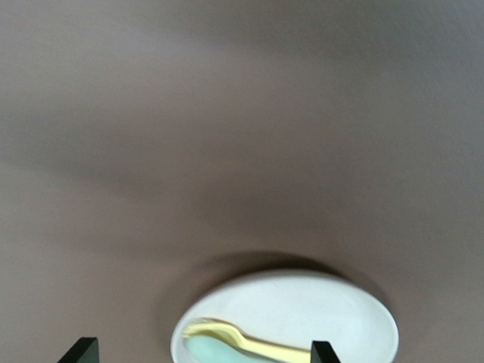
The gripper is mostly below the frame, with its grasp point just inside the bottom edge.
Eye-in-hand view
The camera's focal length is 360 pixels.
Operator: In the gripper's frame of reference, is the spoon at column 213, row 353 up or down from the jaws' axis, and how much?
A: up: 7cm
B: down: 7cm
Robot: B: down: 7cm
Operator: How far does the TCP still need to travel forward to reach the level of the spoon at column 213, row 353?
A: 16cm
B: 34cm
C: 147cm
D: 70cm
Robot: A: 16cm
